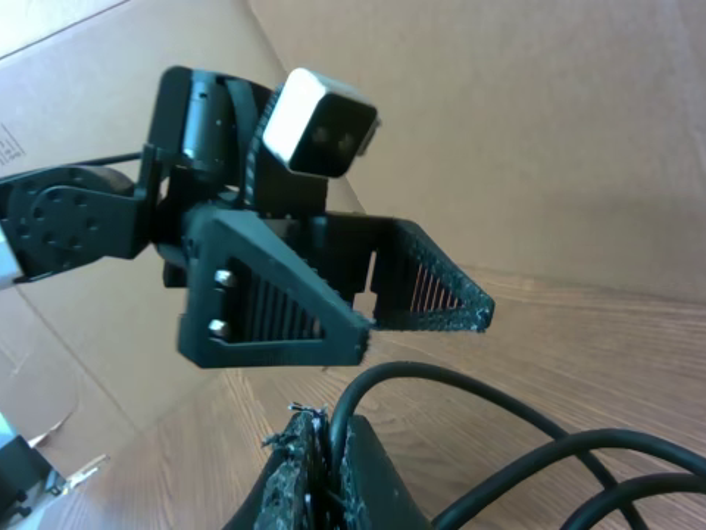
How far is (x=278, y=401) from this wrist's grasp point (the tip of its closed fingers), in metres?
0.65

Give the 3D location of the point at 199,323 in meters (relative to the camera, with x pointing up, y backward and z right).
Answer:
(-0.024, -0.193, -0.063)

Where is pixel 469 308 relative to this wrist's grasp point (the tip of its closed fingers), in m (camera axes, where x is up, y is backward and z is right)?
(0.013, -0.148, 0.061)

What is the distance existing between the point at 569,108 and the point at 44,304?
0.89 m

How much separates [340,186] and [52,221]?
79.0 cm

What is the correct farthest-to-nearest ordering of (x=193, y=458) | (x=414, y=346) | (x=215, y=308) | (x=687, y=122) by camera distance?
(x=193, y=458), (x=414, y=346), (x=687, y=122), (x=215, y=308)

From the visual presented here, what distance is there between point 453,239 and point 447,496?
42.8 cm

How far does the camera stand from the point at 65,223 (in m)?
0.27

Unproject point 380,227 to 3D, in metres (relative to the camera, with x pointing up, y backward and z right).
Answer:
(0.021, -0.274, 0.015)

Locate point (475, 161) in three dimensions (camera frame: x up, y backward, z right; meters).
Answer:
(0.128, -0.589, 0.151)

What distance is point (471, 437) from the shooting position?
1.455 feet

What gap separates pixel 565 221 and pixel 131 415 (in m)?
0.84

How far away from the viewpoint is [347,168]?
0.796 ft

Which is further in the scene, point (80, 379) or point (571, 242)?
point (80, 379)

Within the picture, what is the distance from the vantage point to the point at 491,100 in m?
0.50

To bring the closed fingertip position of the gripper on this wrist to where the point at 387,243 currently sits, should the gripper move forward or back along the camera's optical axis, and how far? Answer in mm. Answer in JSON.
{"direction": "forward", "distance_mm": 185}

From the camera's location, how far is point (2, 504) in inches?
119.69

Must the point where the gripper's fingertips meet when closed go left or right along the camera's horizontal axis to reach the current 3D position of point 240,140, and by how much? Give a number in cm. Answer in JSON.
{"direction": "left", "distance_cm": 6.4}

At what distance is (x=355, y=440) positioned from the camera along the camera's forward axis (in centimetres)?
7.9

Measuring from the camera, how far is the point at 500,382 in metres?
0.49

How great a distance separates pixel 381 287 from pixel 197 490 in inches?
19.44

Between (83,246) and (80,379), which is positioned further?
(80,379)

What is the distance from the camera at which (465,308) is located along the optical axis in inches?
9.61

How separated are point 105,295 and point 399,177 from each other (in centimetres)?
58.4

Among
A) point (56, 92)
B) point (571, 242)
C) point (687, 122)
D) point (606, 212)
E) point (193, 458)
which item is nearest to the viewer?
point (687, 122)

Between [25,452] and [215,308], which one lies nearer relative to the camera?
[215,308]

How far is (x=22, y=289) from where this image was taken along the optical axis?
2.737 ft
